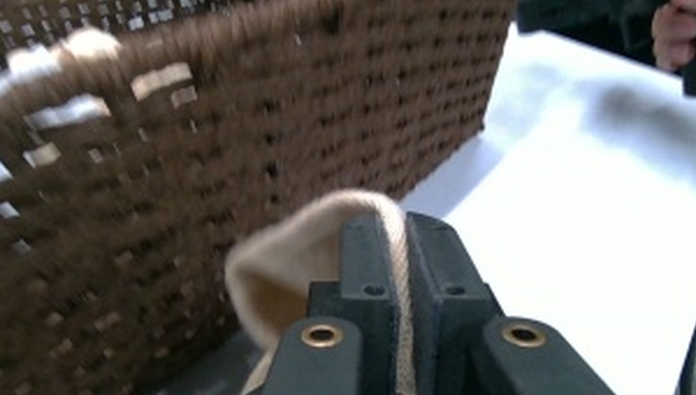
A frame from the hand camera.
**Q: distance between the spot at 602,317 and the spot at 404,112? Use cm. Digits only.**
13.1

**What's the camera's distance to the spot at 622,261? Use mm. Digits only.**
262

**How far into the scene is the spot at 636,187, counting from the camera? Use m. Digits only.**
0.314

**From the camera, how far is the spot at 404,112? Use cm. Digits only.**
23.3

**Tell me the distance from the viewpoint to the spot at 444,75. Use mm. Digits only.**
251

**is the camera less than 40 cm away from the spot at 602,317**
yes

